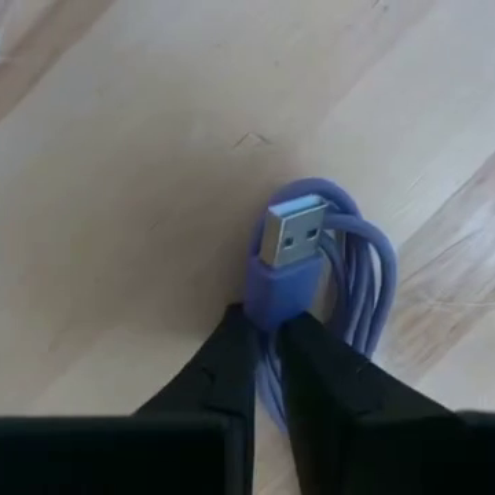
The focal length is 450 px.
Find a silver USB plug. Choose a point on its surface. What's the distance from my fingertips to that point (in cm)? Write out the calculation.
Where the fingertips would meet: pixel (268, 329), depth ≈ 11.0 cm
Silver USB plug: pixel (296, 215), depth ≈ 8.6 cm
Forward = object depth - fingertip depth = 8.6 - 11.0 = -2.4 cm
Right of the fingertips ≈ 0.3 cm
Down from the fingertips ≈ -2.6 cm
Distance = sqrt(forward^2 + right^2 + down^2) = sqrt((-2.4)^2 + 0.3^2 + (-2.6)^2) = 3.6 cm
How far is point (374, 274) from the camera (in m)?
0.105
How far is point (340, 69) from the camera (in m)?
0.083
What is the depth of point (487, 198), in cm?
10.5
